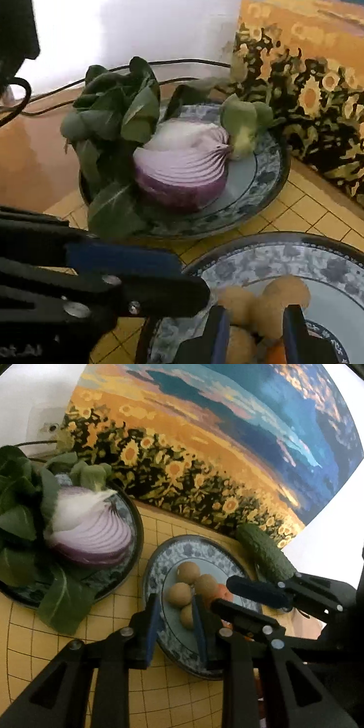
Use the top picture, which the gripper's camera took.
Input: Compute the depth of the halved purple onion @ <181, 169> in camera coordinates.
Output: 18.7 centimetres.
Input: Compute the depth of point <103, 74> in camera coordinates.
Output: 23.3 centimetres.
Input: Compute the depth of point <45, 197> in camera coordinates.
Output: 26.5 centimetres.
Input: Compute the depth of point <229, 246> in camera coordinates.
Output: 18.2 centimetres.
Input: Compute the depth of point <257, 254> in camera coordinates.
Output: 18.3 centimetres.
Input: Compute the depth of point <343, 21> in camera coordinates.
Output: 17.6 centimetres.
